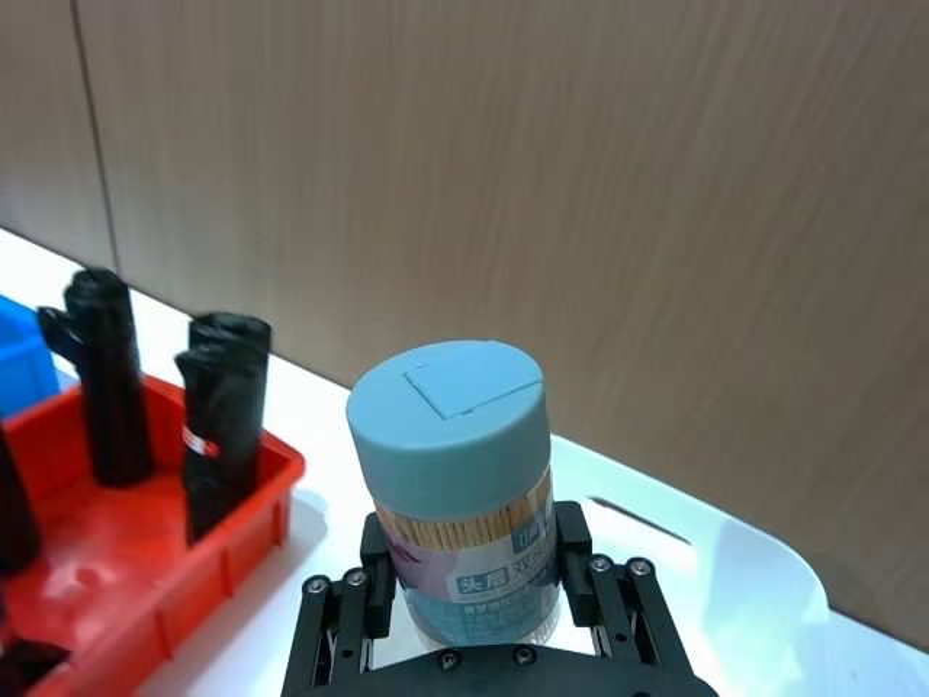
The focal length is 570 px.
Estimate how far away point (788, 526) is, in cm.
43.1
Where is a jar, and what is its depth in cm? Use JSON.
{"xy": [446, 417], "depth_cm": 11.9}
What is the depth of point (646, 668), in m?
0.114
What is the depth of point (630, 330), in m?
0.418
